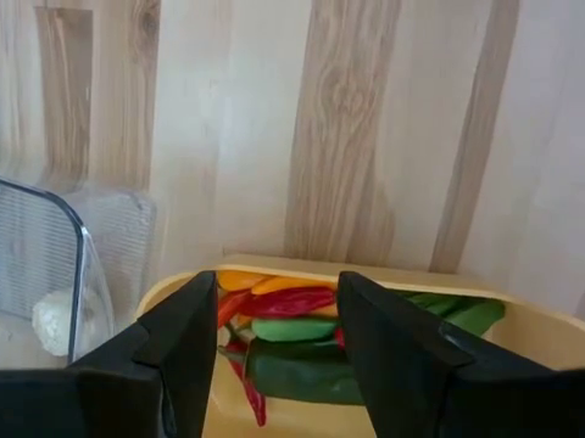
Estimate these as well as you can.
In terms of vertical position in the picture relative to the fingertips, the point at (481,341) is further down.
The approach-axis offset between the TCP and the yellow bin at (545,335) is 5.7 cm.
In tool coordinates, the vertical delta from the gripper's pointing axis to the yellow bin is 5.6 cm down.
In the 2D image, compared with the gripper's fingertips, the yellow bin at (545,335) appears lower.
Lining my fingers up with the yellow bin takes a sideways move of 13.1 cm right.
